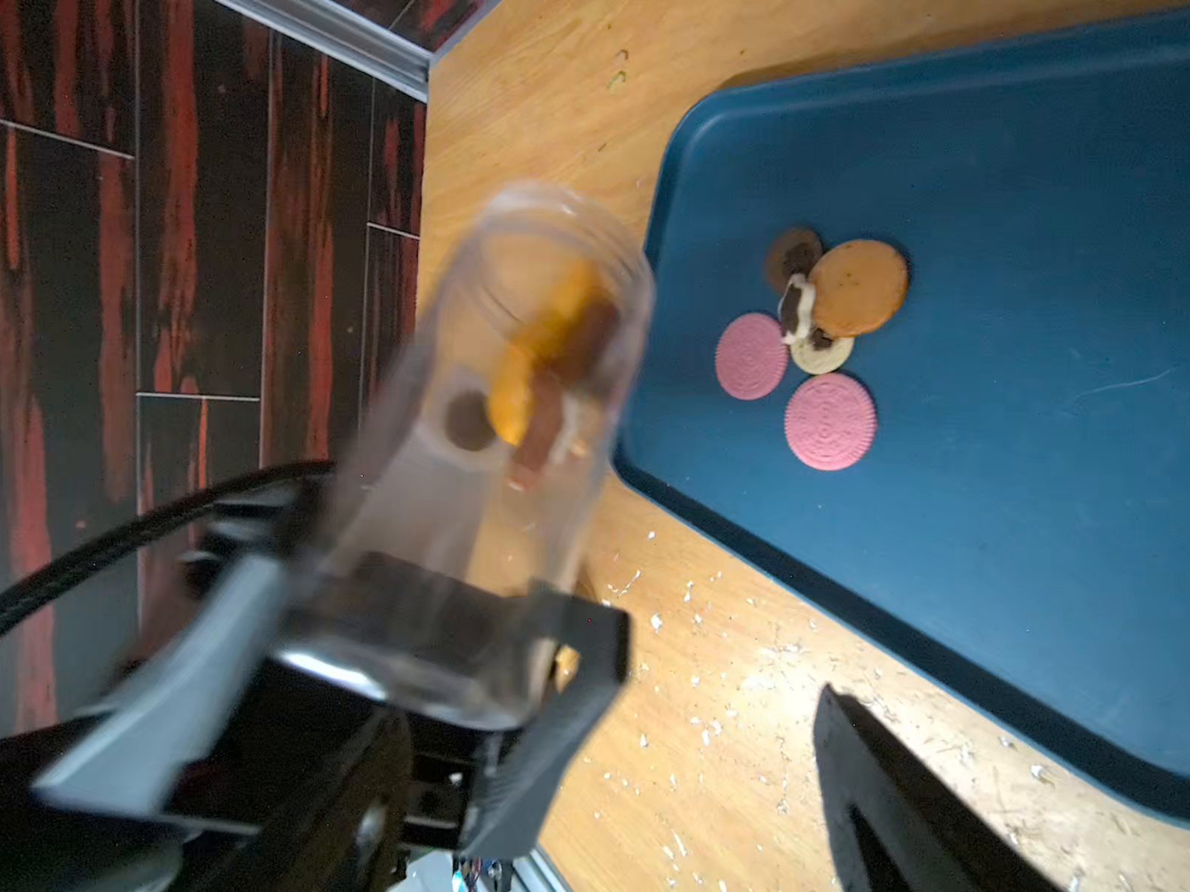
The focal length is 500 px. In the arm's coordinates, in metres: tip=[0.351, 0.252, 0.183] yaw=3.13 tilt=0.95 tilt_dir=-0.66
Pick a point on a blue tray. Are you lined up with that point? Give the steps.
Blue tray: pixel (1062, 537)
Spot straight below the gripper: (917, 587)
Error right in the image ≈ 0.046 m
Error up in the image ≈ 0.024 m
Image right, in the arm's axes = (cos(yaw), sin(yaw)) = (cos(3.13), sin(3.13)) = (-1.000, 0.012)
Image up, in the arm's axes = (-sin(yaw), cos(yaw)) = (-0.012, -1.000)
Move = error right × image right + error up × image up = 0.046 × (-1.000, 0.012) + 0.024 × (-0.012, -1.000) = (-0.046, -0.023) m
New position = tip + move = (0.351, 0.252) + (-0.046, -0.023) = (0.305, 0.229) m
Distance to move = √((-0.046)² + (-0.023)²) = 0.051 m
Lined up (within 0.02 m)? 0.051 ≥ 0.02, so no
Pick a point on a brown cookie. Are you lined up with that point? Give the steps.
Brown cookie: pixel (794, 252)
Spot straight below the gripper: (917, 587)
Error right in the image ≈ -0.049 m
Error up in the image ≈ 0.146 m
Image right, in the arm's axes = (cos(yaw), sin(yaw)) = (cos(3.13), sin(3.13)) = (-1.000, 0.012)
Image up, in the arm's axes = (-sin(yaw), cos(yaw)) = (-0.012, -1.000)
Move = error right × image right + error up × image up = -0.049 × (-1.000, 0.012) + 0.146 × (-0.012, -1.000) = (0.047, -0.147) m
New position = tip + move = (0.351, 0.252) + (0.047, -0.147) = (0.398, 0.105) m
Distance to move = √(0.047² + (-0.147)²) = 0.154 m
Lined up (within 0.02 m)? 0.154 ≥ 0.02, so no
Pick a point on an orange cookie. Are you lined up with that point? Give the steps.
Orange cookie: pixel (859, 273)
Spot straight below the gripper: (917, 587)
Error right in the image ≈ -0.016 m
Error up in the image ≈ 0.126 m
Image right, in the arm's axes = (cos(yaw), sin(yaw)) = (cos(3.13), sin(3.13)) = (-1.000, 0.012)
Image up, in the arm's axes = (-sin(yaw), cos(yaw)) = (-0.012, -1.000)
Move = error right × image right + error up × image up = -0.016 × (-1.000, 0.012) + 0.126 × (-0.012, -1.000) = (0.014, -0.126) m
New position = tip + move = (0.351, 0.252) + (0.014, -0.126) = (0.365, 0.126) m
Distance to move = √(0.014² + (-0.126)²) = 0.127 m
Lined up (within 0.02 m)? 0.127 ≥ 0.02, so no
